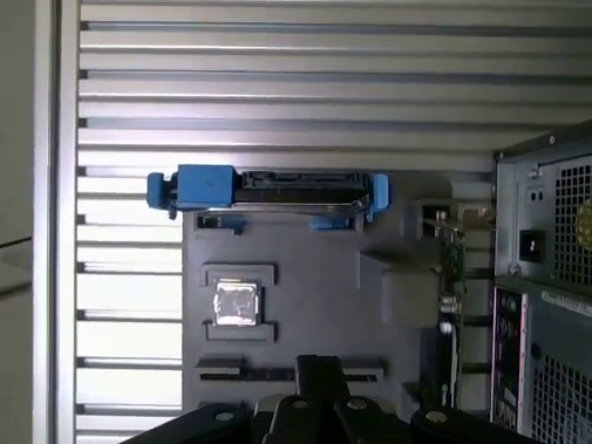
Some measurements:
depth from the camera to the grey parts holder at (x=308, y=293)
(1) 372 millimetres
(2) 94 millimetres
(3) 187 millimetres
(1)
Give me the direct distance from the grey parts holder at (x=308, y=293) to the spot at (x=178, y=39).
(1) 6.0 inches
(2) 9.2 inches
(2)
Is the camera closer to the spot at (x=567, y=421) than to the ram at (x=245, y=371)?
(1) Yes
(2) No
(1)
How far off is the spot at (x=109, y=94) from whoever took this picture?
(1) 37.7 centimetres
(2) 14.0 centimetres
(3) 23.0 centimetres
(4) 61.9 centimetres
(1)
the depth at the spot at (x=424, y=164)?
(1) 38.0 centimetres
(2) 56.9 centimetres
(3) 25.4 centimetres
(1)
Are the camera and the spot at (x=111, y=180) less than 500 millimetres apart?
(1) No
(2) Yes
(2)
